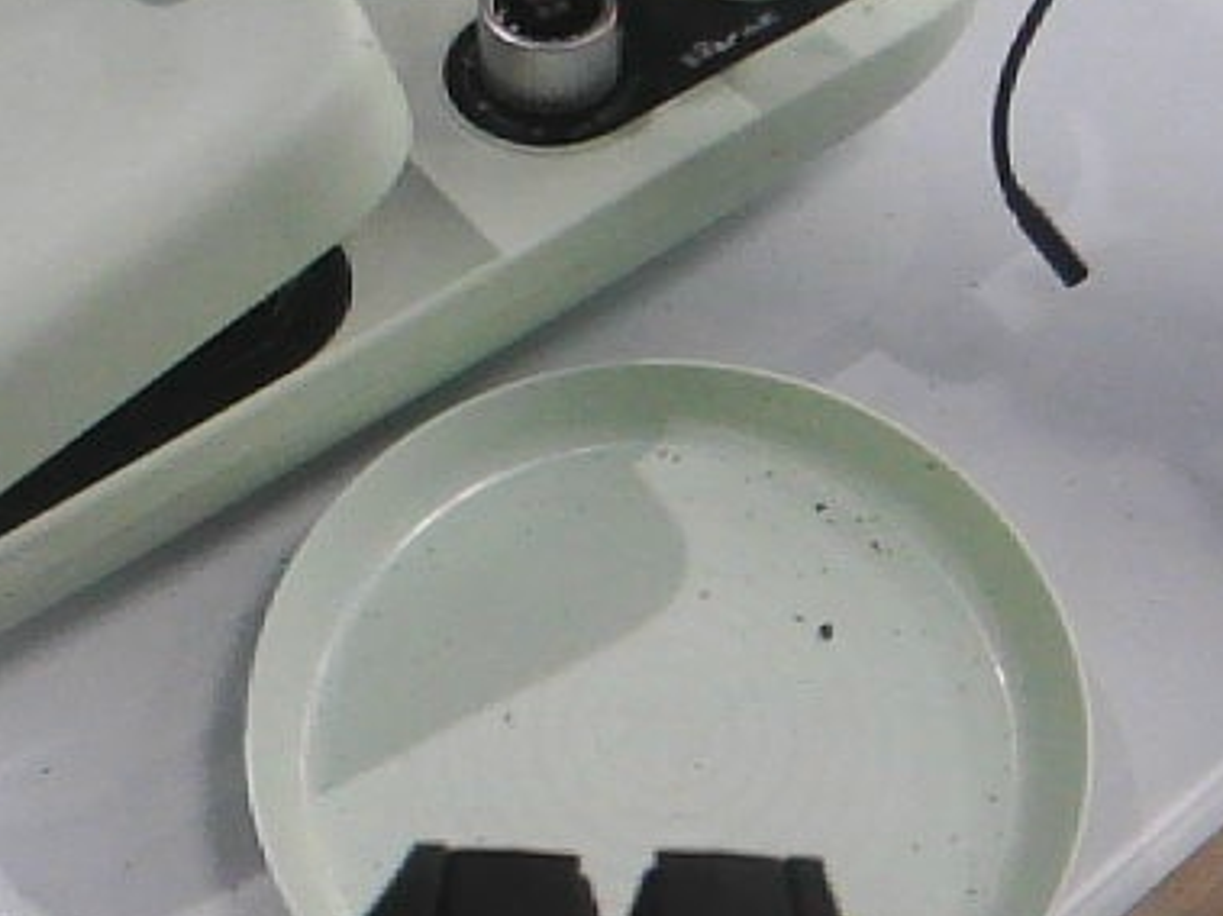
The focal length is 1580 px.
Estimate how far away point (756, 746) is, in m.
0.36
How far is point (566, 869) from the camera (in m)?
0.11
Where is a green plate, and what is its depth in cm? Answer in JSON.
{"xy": [634, 611], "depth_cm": 37.7}
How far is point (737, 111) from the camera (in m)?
0.38
